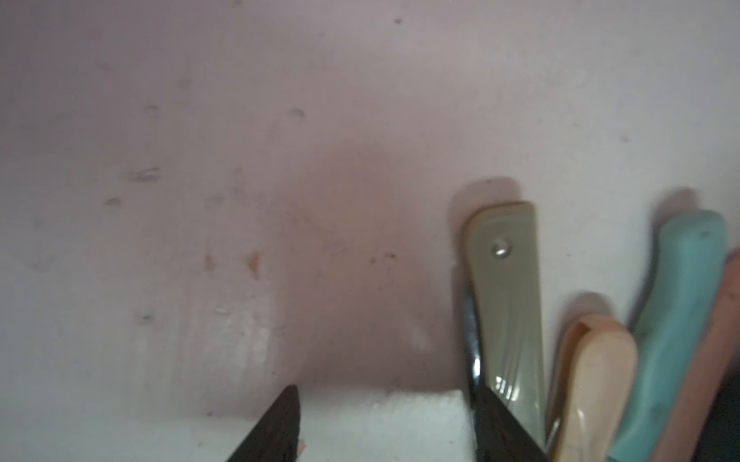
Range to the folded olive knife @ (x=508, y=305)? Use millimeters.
87 millimeters
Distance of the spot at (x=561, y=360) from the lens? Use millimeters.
93 millimeters
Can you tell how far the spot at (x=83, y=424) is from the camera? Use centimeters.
9.3 centimeters
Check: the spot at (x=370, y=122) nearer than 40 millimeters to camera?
no
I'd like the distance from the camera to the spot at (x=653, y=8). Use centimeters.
7.8 centimeters
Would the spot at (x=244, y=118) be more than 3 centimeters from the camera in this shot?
yes
